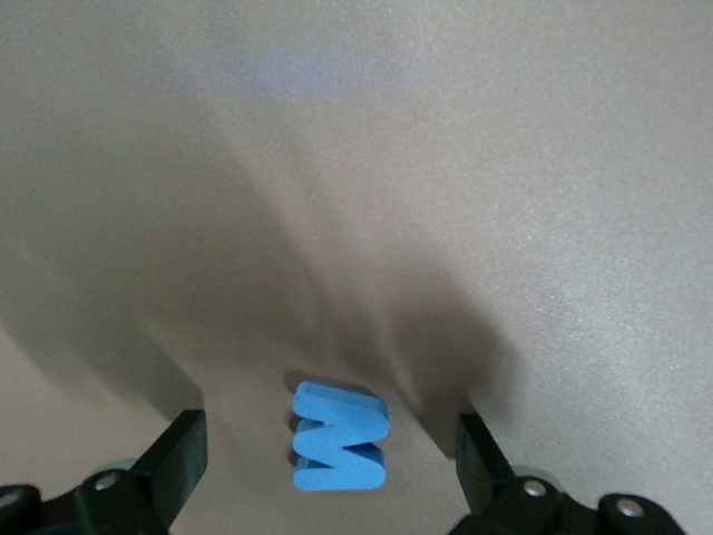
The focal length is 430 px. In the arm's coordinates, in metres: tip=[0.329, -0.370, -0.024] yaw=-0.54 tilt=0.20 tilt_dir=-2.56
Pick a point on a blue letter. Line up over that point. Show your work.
Blue letter: at (342, 420)
Going straight down, the gripper lands at: (332, 435)
Error right in the picture: about 0.007 m
Error up in the picture: about 0.021 m
Picture right, in the arm's axes = (cos(yaw), sin(yaw)) = (cos(-0.54), sin(-0.54)) = (0.858, -0.514)
Picture up, in the arm's axes = (-sin(yaw), cos(yaw)) = (0.514, 0.858)
Move = error right * picture right + error up * picture up = 0.007 * (0.858, -0.514) + 0.021 * (0.514, 0.858) = (0.017, 0.014) m
New position = tip + move = (0.329, -0.370) + (0.017, 0.014) = (0.346, -0.356) m
Length of the move = sqrt(0.017^2 + 0.014^2) = 0.022 m
Already lined up (within 0.02 m)? 0.022 >= 0.02, so no
